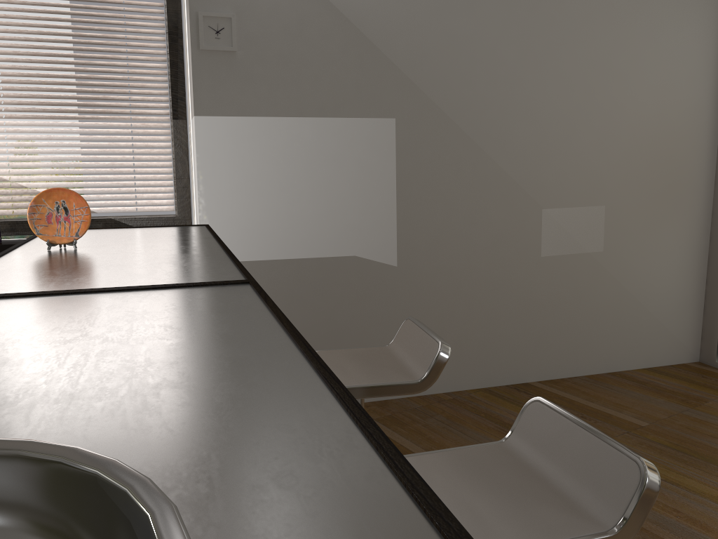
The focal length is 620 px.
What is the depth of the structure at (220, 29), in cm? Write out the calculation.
Edges: (217, 13), (217, 50)
Real span ≈ 18.7 cm
Apparent span = 50 - 13 = 37 px
Depth = focal length × real span / apparent span = 620 × 18.7 / 37 = 313.4 cm
